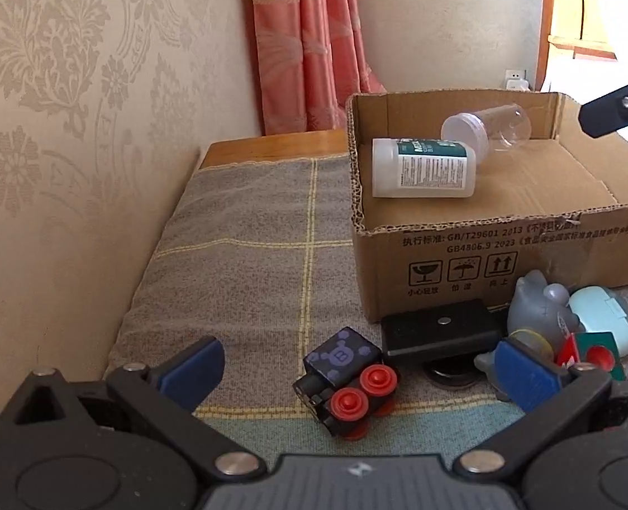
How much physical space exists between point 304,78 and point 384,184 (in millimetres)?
647

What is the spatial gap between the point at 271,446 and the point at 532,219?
19.7 cm

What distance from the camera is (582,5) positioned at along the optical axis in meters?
0.98

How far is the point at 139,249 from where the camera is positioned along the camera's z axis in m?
0.35

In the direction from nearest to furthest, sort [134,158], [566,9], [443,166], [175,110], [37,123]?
[37,123]
[443,166]
[134,158]
[175,110]
[566,9]

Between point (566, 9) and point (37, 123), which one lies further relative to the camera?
point (566, 9)

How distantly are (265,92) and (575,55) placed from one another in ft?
3.44

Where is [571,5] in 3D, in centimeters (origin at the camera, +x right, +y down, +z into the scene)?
(82.8, -82.9, 99.2)

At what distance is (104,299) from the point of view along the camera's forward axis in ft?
0.93

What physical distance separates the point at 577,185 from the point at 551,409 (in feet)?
1.15

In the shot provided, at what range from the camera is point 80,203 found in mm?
258

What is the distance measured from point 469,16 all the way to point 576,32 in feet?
1.28

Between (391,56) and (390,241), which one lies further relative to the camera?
(391,56)

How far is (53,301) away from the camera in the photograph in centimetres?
22.1

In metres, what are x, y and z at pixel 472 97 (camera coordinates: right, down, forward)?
(0.170, -0.172, 0.406)

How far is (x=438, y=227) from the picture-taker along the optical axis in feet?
0.72

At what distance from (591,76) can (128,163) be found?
1267mm

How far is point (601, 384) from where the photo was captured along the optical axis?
0.08 meters

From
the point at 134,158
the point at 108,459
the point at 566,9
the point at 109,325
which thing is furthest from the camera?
the point at 566,9

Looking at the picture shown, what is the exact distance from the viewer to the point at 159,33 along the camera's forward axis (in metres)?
0.38

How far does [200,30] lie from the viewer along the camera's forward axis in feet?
1.68

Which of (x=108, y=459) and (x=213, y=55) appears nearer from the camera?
(x=108, y=459)

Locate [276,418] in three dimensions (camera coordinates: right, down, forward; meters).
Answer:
(-0.023, 0.095, 0.230)
